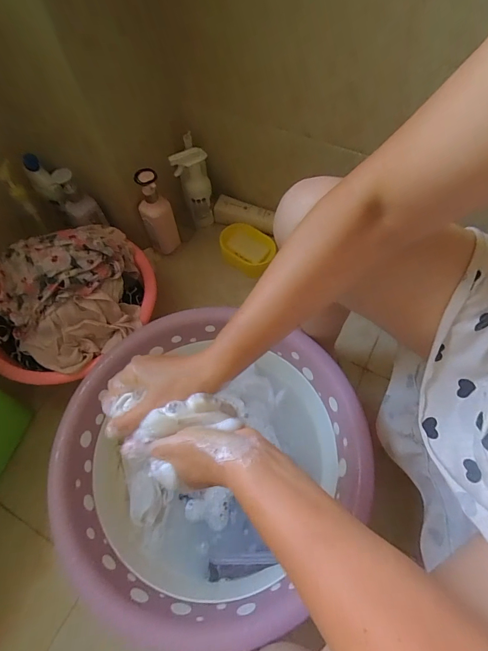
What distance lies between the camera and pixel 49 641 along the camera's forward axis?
579mm

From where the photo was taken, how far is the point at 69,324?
0.665 metres

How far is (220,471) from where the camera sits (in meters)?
0.274

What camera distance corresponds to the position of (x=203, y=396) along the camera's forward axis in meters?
0.311

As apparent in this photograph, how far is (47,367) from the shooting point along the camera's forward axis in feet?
2.233

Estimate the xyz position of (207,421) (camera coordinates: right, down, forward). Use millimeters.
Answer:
(-33, 86, 305)

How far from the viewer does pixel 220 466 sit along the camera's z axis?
0.899 ft

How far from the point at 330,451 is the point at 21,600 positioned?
62.4cm

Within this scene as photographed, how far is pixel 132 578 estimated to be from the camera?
1.648 feet

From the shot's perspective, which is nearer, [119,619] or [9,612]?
[119,619]

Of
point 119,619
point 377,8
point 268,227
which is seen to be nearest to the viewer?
point 119,619

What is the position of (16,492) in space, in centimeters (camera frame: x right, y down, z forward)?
(-45.6, 33.5, 68.2)

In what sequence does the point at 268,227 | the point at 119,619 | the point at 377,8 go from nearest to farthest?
1. the point at 119,619
2. the point at 377,8
3. the point at 268,227

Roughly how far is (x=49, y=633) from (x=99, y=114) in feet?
3.394

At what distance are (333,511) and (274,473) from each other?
0.048 m

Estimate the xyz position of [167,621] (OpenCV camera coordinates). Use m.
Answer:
(-0.100, 0.385, 0.441)

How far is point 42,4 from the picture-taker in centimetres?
53.5

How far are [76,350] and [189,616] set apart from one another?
0.483 m

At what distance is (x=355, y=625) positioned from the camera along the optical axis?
0.189m

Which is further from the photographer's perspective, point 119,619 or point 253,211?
point 253,211

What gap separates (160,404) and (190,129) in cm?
79.8

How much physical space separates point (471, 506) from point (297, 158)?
0.756 m

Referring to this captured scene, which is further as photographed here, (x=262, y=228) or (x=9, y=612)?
(x=262, y=228)
